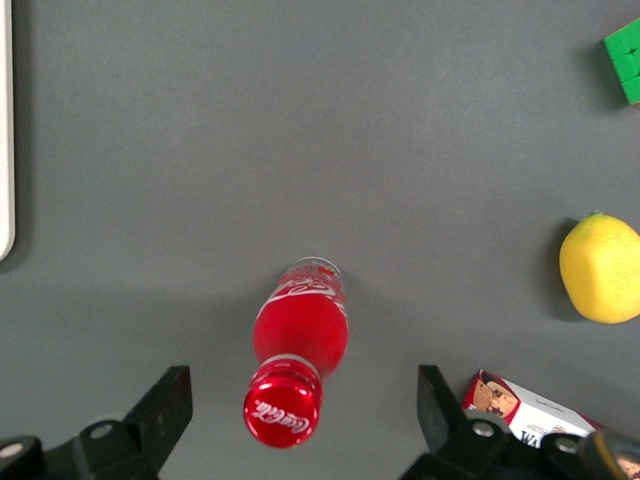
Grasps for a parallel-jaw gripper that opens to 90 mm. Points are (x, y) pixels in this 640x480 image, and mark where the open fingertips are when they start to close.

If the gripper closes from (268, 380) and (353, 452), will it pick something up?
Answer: No

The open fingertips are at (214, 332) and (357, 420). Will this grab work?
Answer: Yes

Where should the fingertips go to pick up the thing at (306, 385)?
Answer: [[229, 366], [344, 388]]

